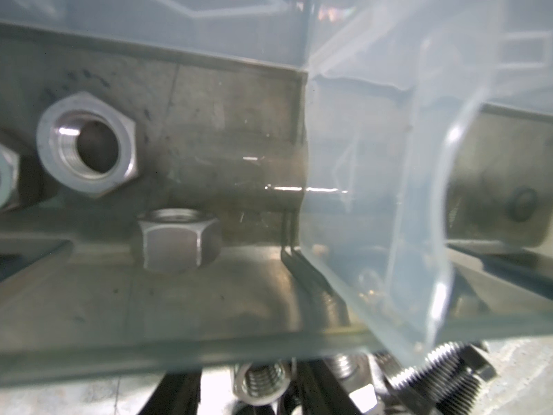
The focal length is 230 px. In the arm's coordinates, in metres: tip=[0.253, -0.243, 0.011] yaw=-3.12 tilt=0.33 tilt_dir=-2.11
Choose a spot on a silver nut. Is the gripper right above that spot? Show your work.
Silver nut: at (261, 382)
Going straight down, the gripper lands at: (244, 339)
Error right in the picture ≈ 0.006 m
Error up in the picture ≈ -0.015 m
Picture right, in the arm's axes = (cos(yaw), sin(yaw)) = (cos(-3.12), sin(-3.12)) = (-1.000, -0.022)
Picture up, in the arm's axes = (-sin(yaw), cos(yaw)) = (0.022, -1.000)
Move = error right × picture right + error up × picture up = 0.006 × (-1.000, -0.022) + (-0.015) × (0.022, -1.000) = (-0.006, 0.015) m
Goal = tip + move = (0.253, -0.243) + (-0.006, 0.015) = (0.247, -0.228) m
Length of the move = √((-0.006)² + 0.015²) = 0.016 m
Lined up (within 0.02 m)? 0.016 < 0.02, so yes
